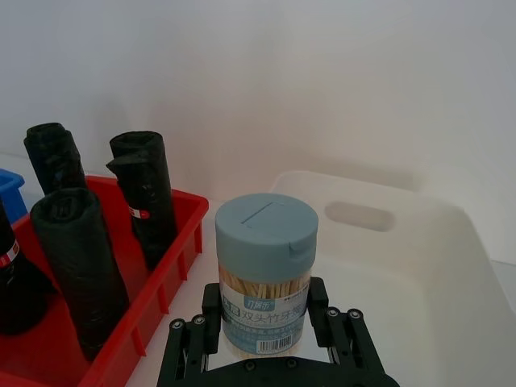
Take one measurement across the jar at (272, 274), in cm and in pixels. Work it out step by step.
Actual size: about 4.0 cm
Edges: (219, 274), (310, 274)
Size in pixels = 310 - 219 = 91 px
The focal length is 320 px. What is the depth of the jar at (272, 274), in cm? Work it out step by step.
Depth = focal length * actual size / size in pixels = 320 * 4.0 / 91 = 14.1 cm
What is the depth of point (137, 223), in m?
0.327
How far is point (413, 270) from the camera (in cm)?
36.4
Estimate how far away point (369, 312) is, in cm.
33.8
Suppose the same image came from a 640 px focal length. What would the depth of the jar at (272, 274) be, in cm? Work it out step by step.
Depth = focal length * actual size / size in pixels = 640 * 4.0 / 91 = 28.1 cm
